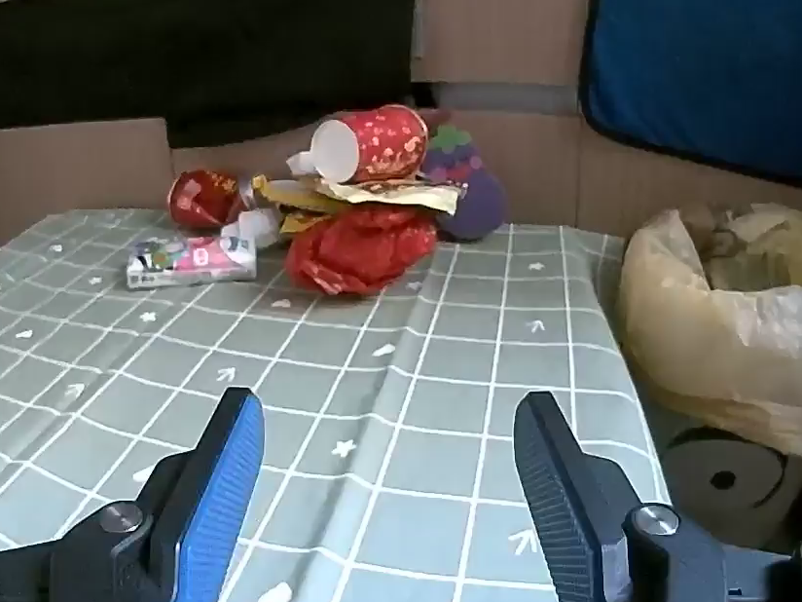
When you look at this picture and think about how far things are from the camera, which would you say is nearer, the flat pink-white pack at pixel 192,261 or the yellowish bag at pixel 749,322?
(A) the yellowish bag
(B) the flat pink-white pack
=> A
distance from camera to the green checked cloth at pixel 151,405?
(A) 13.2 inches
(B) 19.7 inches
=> A
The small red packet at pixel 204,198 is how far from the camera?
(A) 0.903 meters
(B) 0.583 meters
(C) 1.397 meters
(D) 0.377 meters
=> B
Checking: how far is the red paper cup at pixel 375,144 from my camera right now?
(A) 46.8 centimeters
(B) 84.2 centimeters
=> A
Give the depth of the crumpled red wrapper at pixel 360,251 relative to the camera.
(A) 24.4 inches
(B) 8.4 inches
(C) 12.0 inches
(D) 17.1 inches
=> D
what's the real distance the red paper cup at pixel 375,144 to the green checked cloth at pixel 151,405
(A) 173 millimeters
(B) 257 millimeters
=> B
